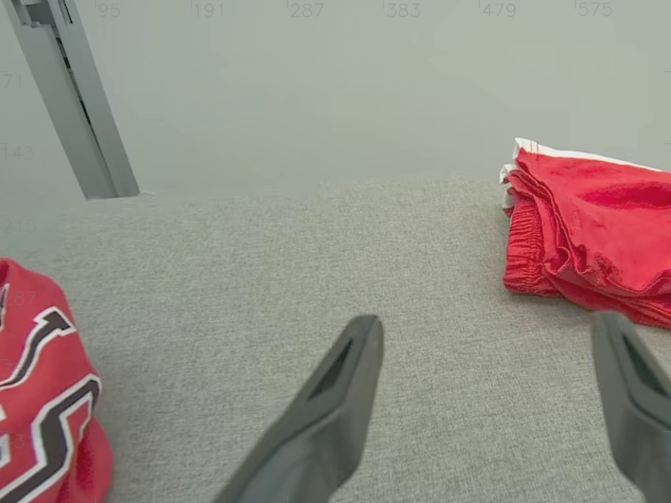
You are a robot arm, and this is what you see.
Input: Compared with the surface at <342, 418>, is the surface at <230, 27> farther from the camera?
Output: yes
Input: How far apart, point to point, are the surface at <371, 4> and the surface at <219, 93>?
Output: 23.8 cm
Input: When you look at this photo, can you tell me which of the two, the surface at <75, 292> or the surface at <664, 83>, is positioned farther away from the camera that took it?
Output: the surface at <664, 83>
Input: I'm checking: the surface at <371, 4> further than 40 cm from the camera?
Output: yes
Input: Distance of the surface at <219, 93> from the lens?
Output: 77.8 cm
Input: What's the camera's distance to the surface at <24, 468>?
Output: 18.9 cm
